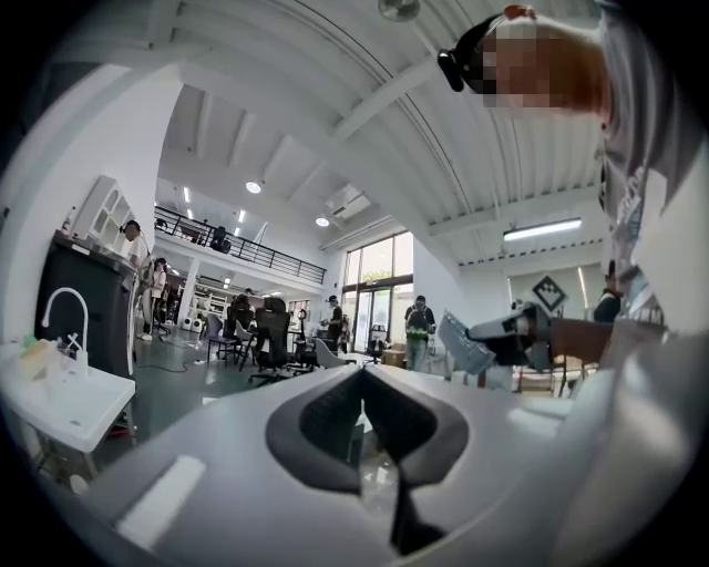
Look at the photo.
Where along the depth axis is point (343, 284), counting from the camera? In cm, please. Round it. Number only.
720
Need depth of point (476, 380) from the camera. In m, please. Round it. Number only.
2.81
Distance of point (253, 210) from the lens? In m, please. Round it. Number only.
5.92
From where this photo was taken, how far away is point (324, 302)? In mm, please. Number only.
7267
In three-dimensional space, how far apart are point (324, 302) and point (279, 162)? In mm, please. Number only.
5812
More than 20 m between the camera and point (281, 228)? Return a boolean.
False
